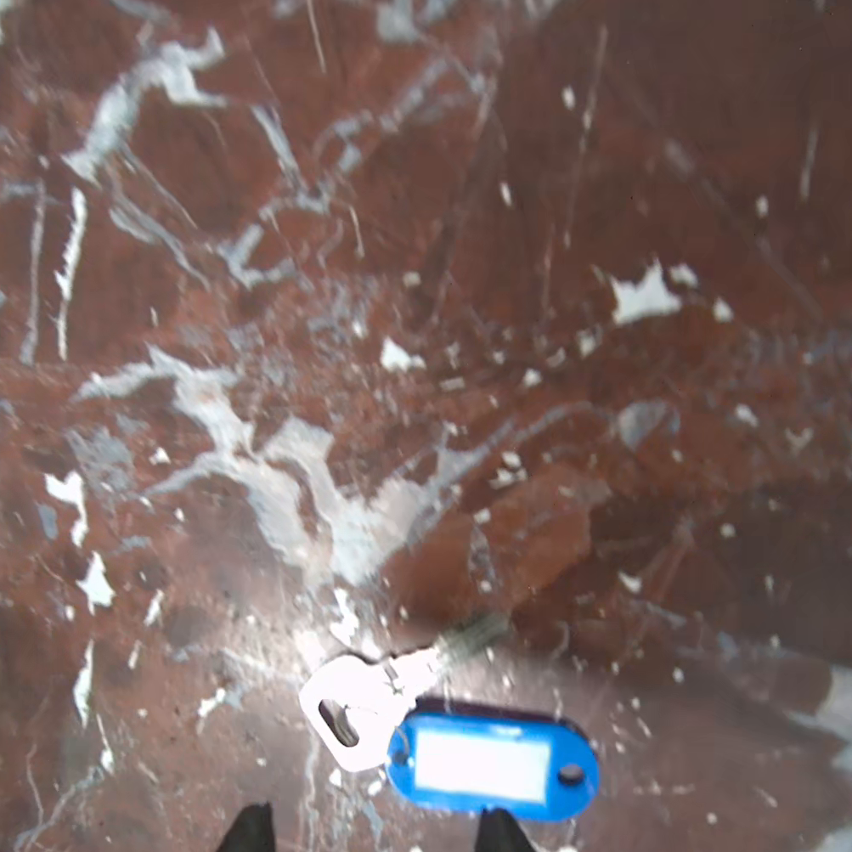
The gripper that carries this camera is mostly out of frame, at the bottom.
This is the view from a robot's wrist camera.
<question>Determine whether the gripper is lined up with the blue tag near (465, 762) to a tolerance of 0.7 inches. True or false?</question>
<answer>False.</answer>
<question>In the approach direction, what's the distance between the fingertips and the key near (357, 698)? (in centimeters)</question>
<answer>4.4 centimeters.</answer>
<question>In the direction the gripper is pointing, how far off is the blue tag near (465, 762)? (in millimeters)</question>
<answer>34 millimeters.</answer>
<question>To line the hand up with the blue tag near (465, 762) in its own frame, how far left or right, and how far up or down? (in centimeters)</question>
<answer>Right: 2.5 centimeters; down: 2.4 centimeters.</answer>
